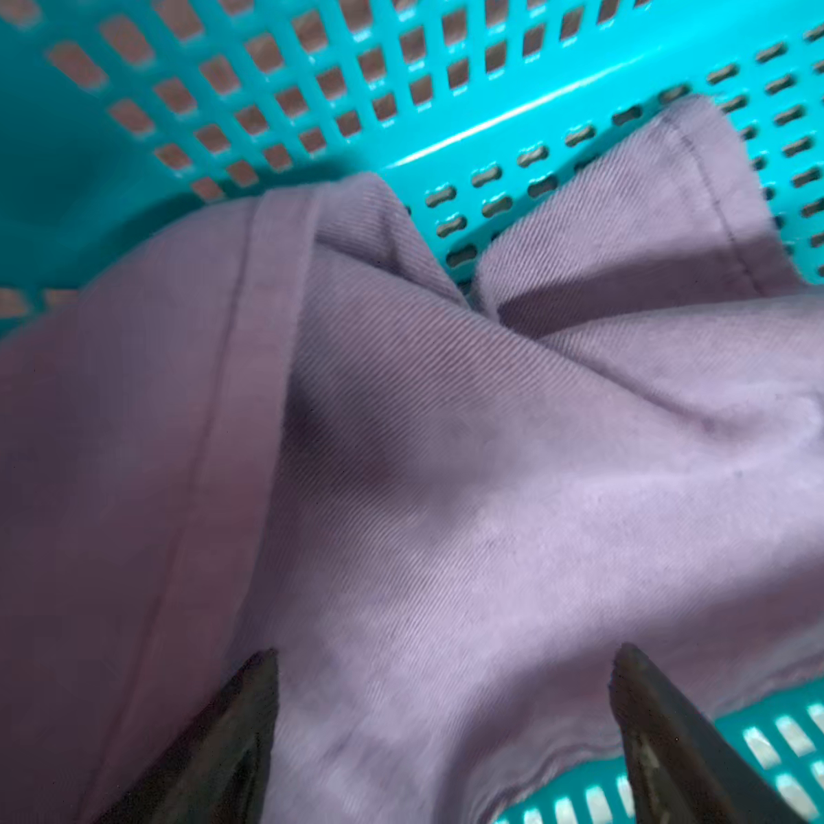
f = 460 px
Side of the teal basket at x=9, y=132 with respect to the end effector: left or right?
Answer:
left
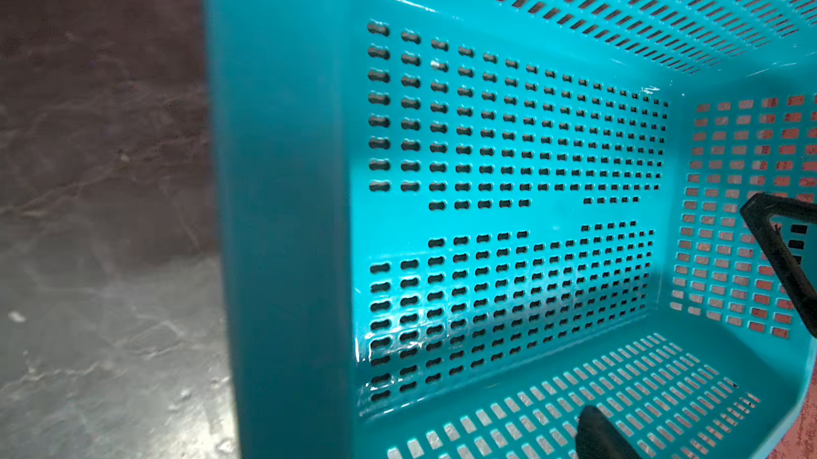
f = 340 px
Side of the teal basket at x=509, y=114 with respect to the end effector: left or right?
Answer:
right
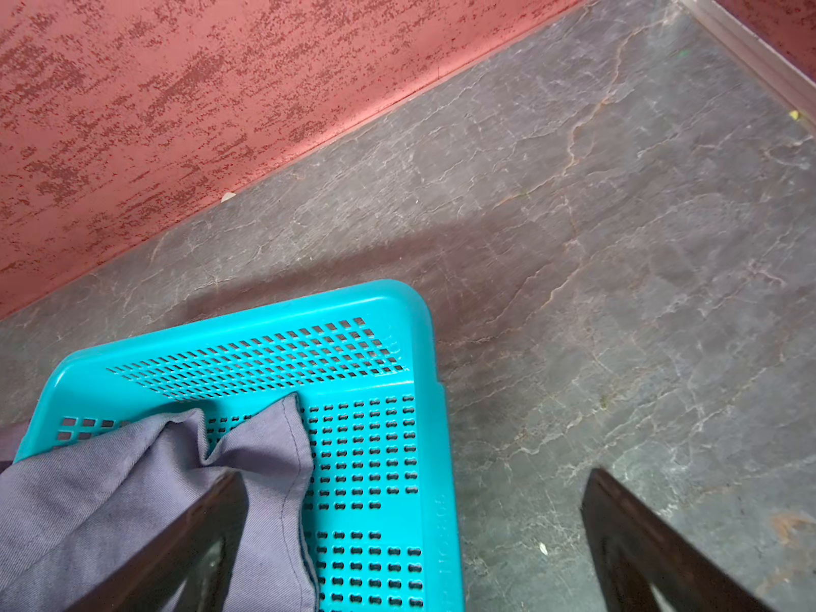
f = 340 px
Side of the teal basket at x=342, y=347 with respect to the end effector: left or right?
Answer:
left
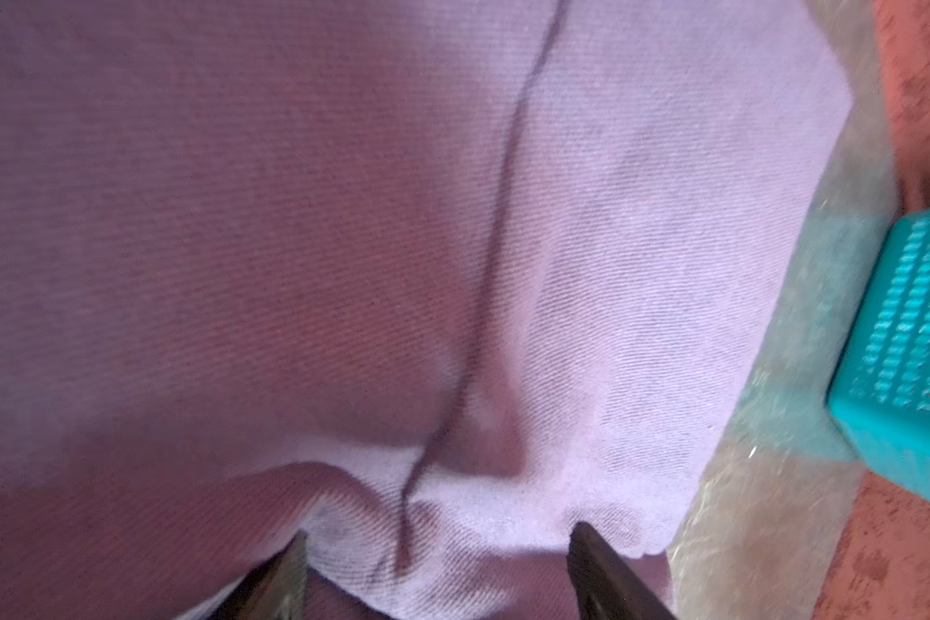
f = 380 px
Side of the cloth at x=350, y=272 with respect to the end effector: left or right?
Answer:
left
